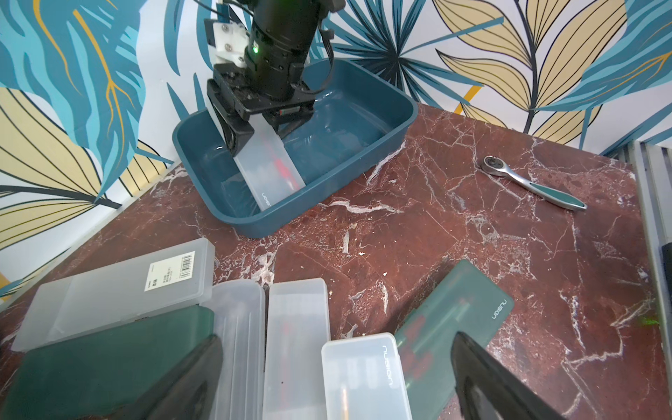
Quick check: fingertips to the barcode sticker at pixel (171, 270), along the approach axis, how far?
0.157 m

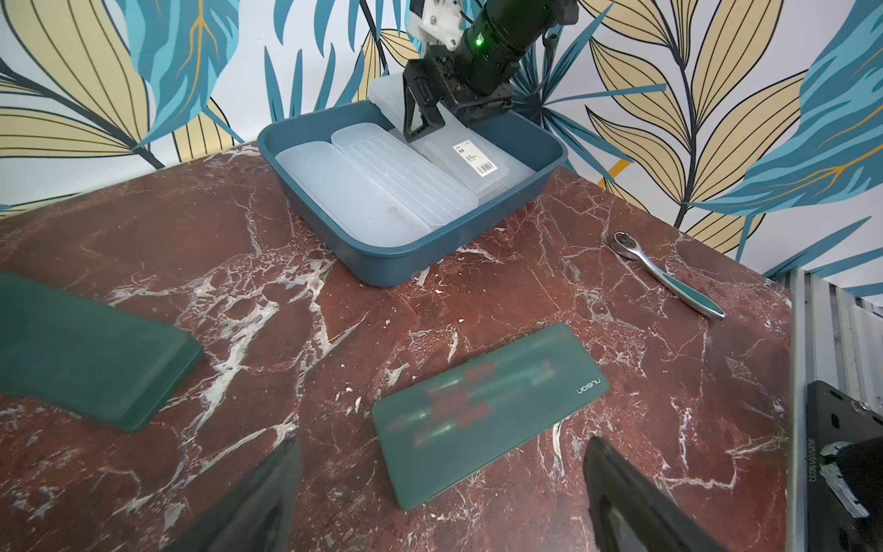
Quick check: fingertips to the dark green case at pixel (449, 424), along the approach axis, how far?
0.099 m

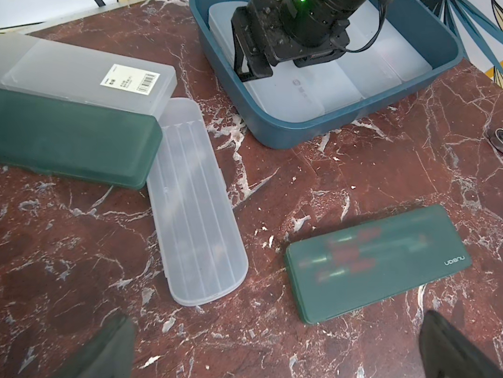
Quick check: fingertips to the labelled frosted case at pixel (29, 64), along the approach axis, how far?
0.295 m

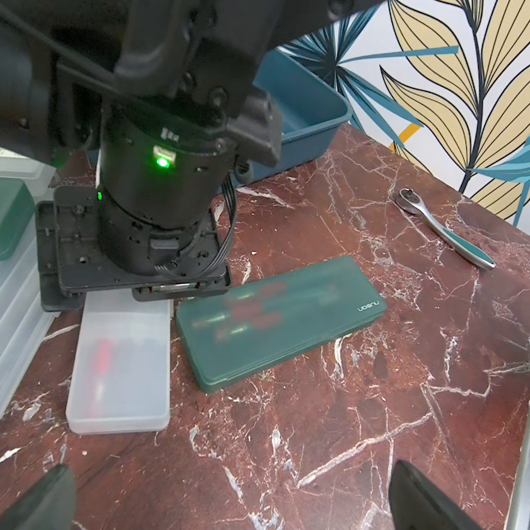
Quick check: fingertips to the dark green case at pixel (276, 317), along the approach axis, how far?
0.195 m

